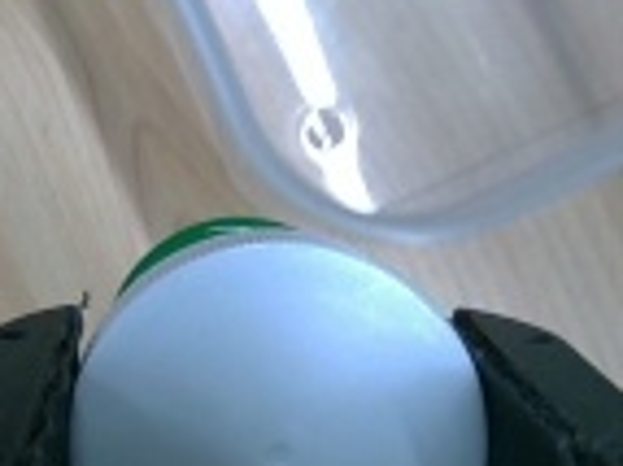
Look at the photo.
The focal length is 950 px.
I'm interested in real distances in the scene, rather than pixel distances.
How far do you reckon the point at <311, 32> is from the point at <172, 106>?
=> 4.3 centimetres.
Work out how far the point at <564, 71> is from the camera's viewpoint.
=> 27.9 centimetres.
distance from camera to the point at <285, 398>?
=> 8.3 centimetres.
